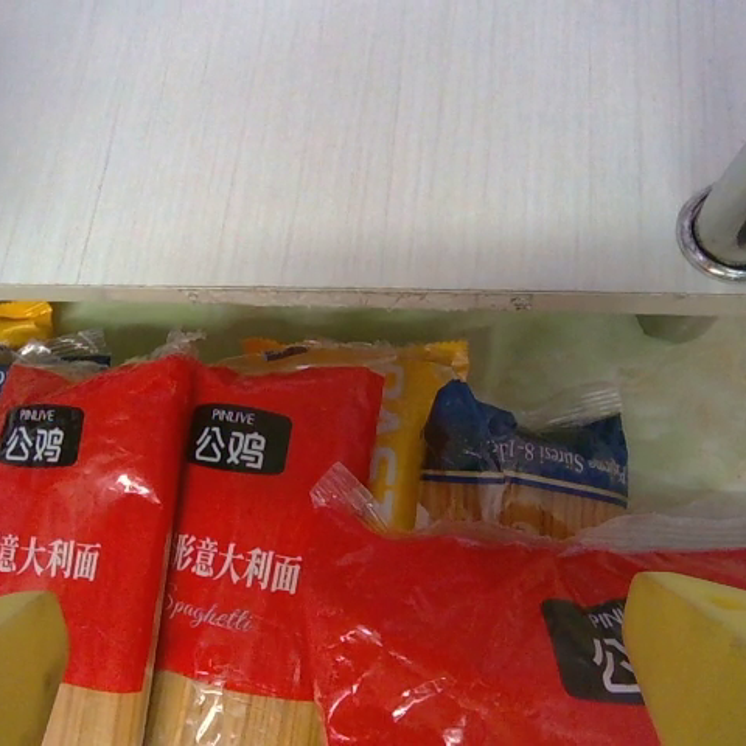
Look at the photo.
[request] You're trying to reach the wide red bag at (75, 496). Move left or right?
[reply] It's left for the wide red bag at (75, 496).
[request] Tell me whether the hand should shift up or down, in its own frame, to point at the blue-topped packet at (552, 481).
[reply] Move the gripper down.
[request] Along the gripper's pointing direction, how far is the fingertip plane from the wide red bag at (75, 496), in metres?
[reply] Looks like 0.089 metres.
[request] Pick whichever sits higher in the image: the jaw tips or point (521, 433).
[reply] Point (521, 433) is higher in the image.
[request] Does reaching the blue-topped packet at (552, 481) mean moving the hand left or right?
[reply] It's right for the blue-topped packet at (552, 481).
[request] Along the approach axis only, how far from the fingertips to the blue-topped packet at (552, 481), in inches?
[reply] Something like 3.6 inches.
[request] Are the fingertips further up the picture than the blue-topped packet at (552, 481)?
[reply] No.
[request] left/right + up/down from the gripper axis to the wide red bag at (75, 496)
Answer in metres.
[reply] You'd move 0.084 metres left and 0.044 metres down.
